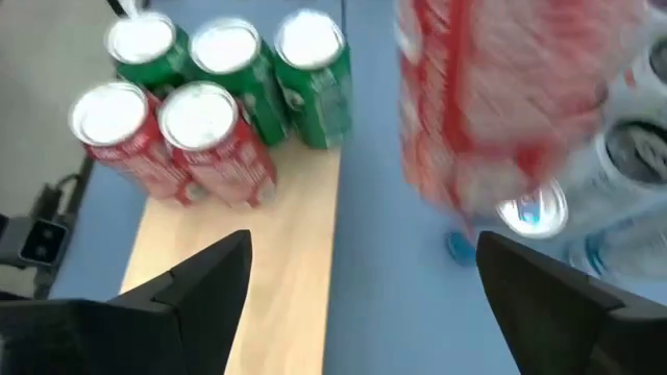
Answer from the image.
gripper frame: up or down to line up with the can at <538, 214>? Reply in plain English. Move down.
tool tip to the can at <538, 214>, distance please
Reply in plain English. About 18.4cm from the can at <538, 214>.
